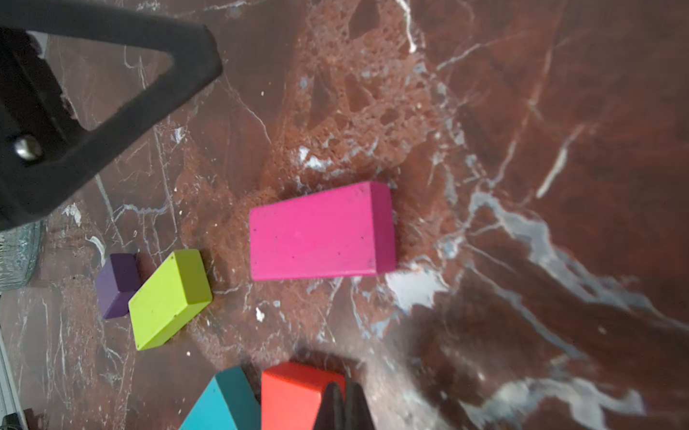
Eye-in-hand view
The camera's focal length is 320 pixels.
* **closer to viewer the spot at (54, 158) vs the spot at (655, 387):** the spot at (655, 387)
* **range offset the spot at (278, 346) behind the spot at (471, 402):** 4.6 cm
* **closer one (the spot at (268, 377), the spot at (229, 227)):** the spot at (268, 377)
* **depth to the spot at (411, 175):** 11.4 cm
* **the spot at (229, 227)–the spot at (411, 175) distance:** 10.1 cm
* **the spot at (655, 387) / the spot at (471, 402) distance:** 4.3 cm
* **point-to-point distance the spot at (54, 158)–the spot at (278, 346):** 10.5 cm
